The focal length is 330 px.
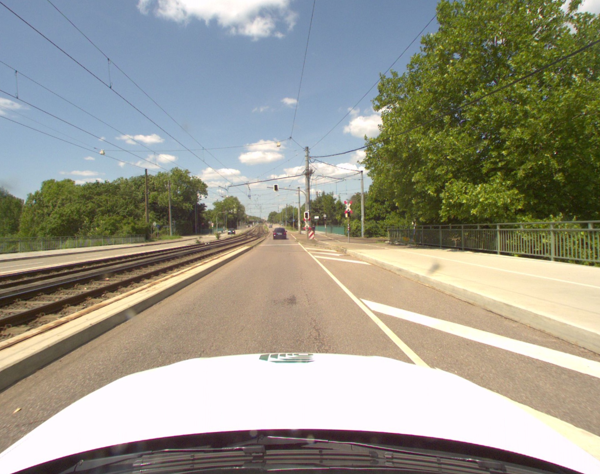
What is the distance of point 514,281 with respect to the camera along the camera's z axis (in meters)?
7.56

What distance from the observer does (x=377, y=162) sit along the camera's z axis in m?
20.5

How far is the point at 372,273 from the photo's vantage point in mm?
11387

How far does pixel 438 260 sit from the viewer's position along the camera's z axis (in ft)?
40.0

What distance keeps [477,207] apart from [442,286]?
702 centimetres

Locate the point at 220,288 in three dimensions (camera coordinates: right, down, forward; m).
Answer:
(-2.11, 1.32, 8.56)

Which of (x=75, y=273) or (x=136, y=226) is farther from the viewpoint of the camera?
(x=136, y=226)

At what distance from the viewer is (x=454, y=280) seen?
801cm

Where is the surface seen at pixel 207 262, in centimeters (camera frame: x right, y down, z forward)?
(-394, 104, 1377)

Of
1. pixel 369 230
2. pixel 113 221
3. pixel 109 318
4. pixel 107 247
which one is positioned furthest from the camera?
pixel 113 221

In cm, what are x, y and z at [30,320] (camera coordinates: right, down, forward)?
(-432, 132, 510)

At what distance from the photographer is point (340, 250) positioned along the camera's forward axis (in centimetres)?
2236

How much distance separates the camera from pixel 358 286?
886 cm

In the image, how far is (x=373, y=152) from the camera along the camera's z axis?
20.8 m

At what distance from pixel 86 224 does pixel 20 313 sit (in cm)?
4604

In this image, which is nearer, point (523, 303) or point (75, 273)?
point (523, 303)

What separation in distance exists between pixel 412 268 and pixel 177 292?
6.91 m

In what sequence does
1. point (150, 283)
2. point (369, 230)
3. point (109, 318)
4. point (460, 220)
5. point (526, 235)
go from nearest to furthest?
point (109, 318)
point (150, 283)
point (526, 235)
point (460, 220)
point (369, 230)

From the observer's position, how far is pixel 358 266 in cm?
1345

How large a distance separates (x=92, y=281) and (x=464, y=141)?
15561mm

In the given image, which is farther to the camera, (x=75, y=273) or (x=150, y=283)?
(x=75, y=273)

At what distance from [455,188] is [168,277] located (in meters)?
12.4

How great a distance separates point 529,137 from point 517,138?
0.70 meters
